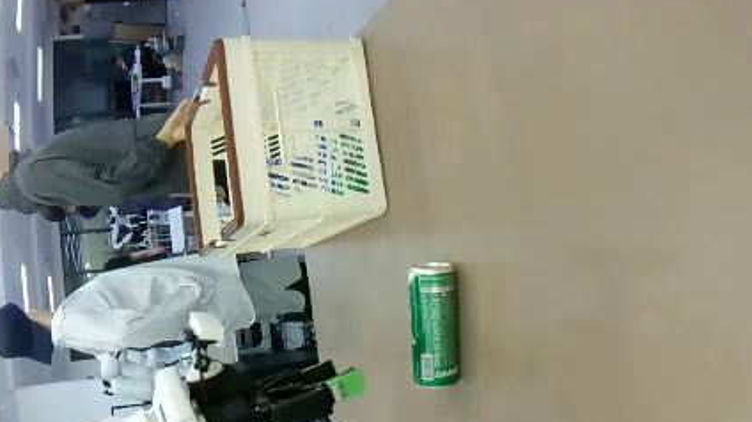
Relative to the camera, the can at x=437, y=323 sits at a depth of 0.670 m.
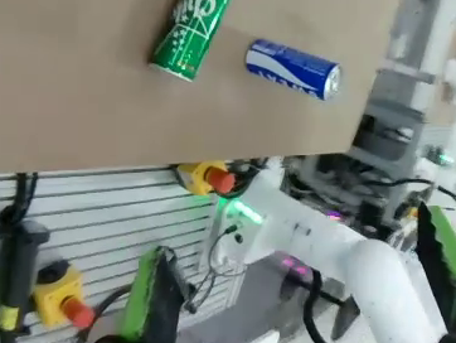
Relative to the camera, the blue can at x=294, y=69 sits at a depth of 0.595 m.
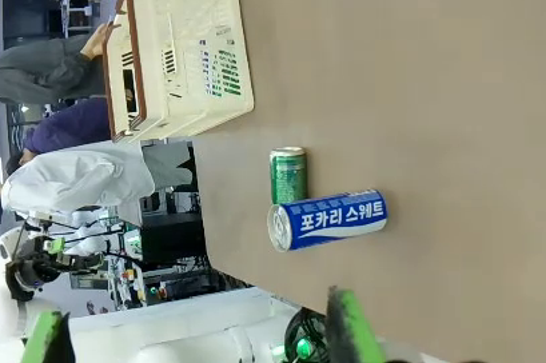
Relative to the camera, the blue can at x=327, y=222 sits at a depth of 0.502 m.
